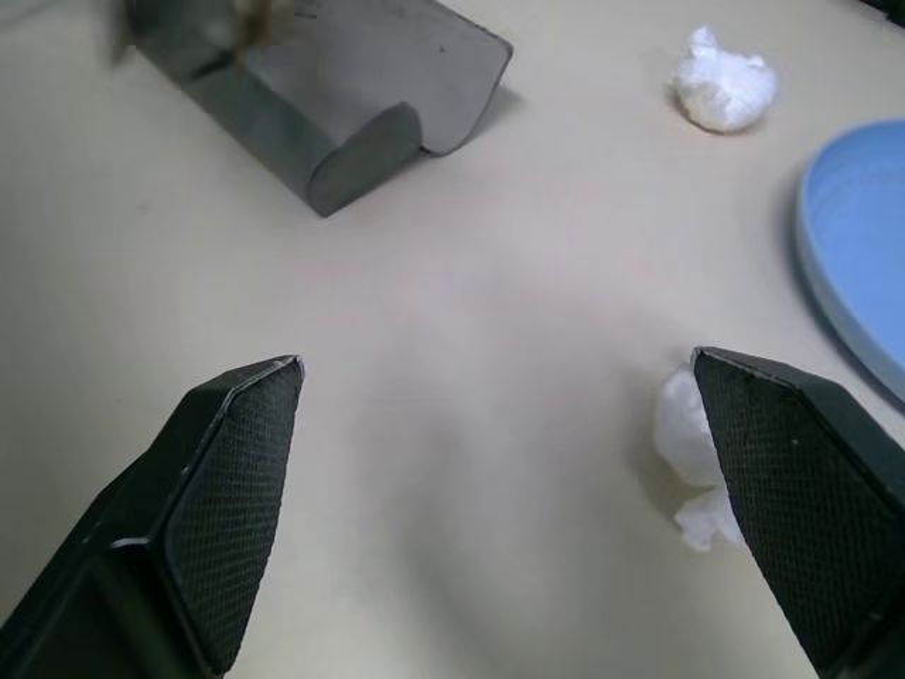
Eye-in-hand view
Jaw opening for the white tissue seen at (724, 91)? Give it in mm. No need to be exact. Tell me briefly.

That'd be about 48 mm.

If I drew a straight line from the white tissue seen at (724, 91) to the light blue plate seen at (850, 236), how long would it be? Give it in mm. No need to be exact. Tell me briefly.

About 91 mm, straight-line.

